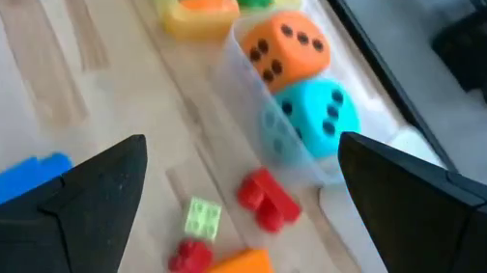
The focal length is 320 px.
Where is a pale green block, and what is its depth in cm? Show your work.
Position in the image: (201, 213)
Opposite edges: (187, 215), (218, 222)
Span in pixels = √((218 - 187)² + (222 - 215)²) = 32 px
True span ≈ 3.1 cm
Depth = focal length · true span / span in pixels = 320 · 3.1 / 32 = 31.0 cm
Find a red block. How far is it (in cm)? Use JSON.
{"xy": [266, 198], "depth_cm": 32.5}
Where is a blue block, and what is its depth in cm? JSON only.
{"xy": [27, 178], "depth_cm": 24.0}
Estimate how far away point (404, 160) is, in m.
0.081
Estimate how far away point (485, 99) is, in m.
2.288
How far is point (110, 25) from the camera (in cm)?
36.1
